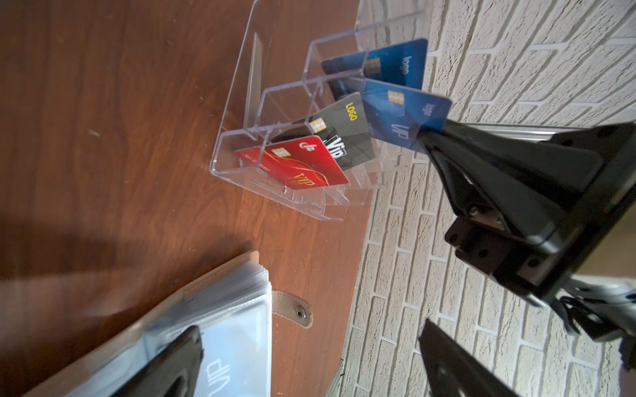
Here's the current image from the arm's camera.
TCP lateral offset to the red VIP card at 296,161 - 1.0cm to the left
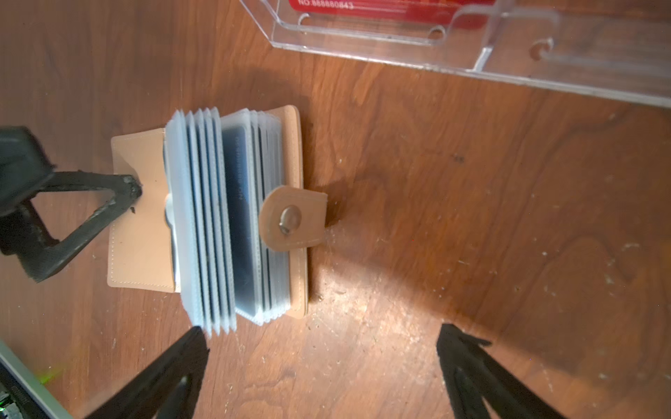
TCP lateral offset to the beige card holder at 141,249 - 14.0cm to the left
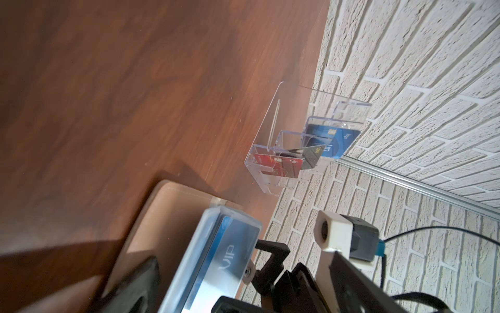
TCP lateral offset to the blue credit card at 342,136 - 11.0cm to the right
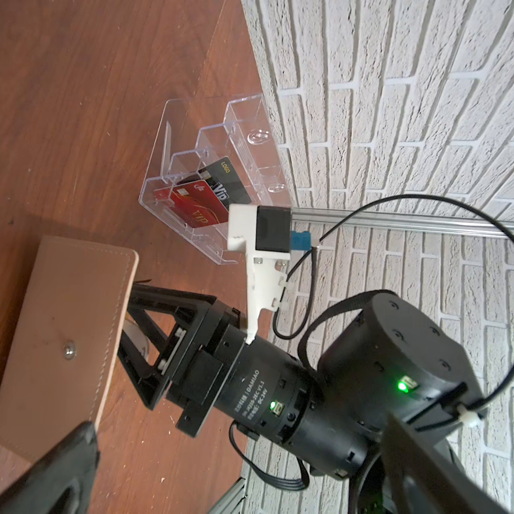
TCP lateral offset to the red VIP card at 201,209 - 4.3cm to the left
